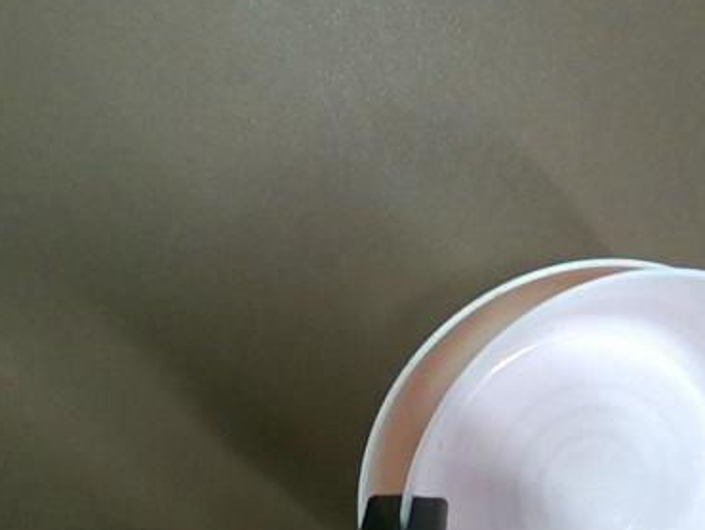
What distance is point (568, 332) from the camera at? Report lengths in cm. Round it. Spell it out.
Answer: Nineteen centimetres.
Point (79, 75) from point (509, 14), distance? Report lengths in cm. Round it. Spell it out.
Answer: Eleven centimetres.
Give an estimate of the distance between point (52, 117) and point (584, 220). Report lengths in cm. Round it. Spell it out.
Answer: Fourteen centimetres.
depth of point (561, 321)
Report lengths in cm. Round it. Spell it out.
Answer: Nineteen centimetres.
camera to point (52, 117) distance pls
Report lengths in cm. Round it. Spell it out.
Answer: Twenty centimetres.
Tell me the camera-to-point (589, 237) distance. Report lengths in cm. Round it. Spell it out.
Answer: Twenty-one centimetres.
